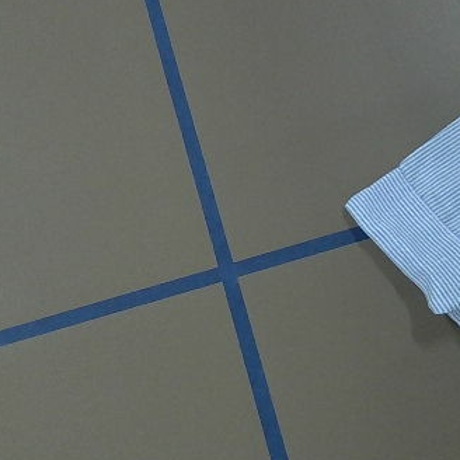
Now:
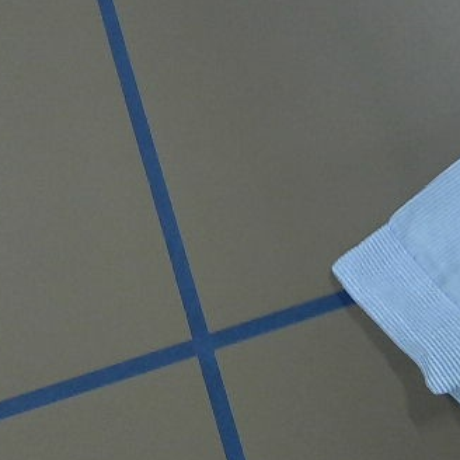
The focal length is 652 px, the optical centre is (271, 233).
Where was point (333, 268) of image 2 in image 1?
[346, 205]
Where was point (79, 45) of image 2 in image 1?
[123, 9]
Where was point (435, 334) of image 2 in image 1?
[440, 266]
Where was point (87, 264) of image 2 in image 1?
[125, 199]
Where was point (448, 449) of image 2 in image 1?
[450, 371]
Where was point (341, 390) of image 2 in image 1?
[352, 316]
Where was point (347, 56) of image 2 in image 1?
[365, 20]
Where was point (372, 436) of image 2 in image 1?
[380, 357]
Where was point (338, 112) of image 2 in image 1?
[356, 70]
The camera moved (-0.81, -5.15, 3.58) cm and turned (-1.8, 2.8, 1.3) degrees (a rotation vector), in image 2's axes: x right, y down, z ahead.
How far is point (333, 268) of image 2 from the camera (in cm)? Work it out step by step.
Match in image 1: (346, 205)
Lens distortion: small
Corrected for the turn = (346, 205) rotated by (1.8, -2.8, -1.3) degrees = (313, 183)
Parallax in y = 183 − 268 = -85 px
Pixels from centre = 183 − 233 = -50 px
Depth = (focal length × move down − pixels from centre × move ahead) / parallax = (652 × (-5.15) − (-50) × 3.58) / (-85) = (-3357.8 − (-179)) / (-85) = -3178.8 / (-85) = 37.4 cm
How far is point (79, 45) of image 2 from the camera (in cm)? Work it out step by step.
Match in image 1: (123, 9)
Lens distortion: small
Corrected for the turn = (123, 9) rotated by (1.8, -2.8, -1.3) degrees = (82, -13)
Parallax in y = -13 − 45 = -58 px
Pixels from centre = -13 − 233 = -246 px
Depth = (focal length × move down − pixels from centre × move ahead) / parallax = (652 × (-5.15) − (-246) × 3.58) / (-58) = (-3357.8 − (-880.68)) / (-58) = -2477.12 / (-58) = 42.7 cm
